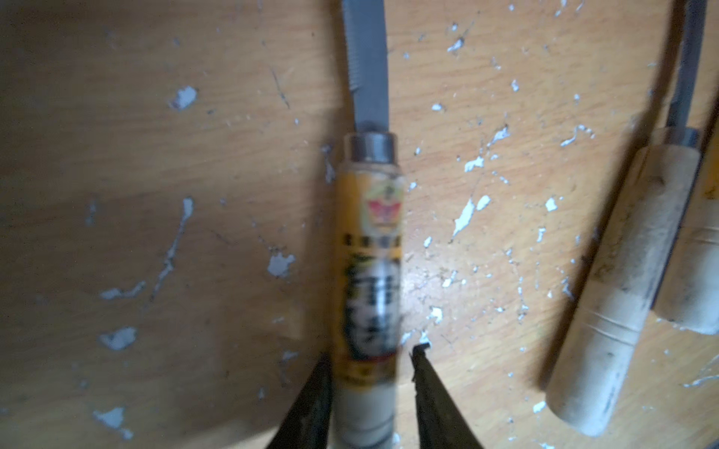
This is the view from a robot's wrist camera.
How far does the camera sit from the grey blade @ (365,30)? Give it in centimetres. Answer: ~7.2 cm
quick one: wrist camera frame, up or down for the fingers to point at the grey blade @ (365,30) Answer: up
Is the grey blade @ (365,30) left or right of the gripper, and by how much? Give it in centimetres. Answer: 0.1 cm to the left
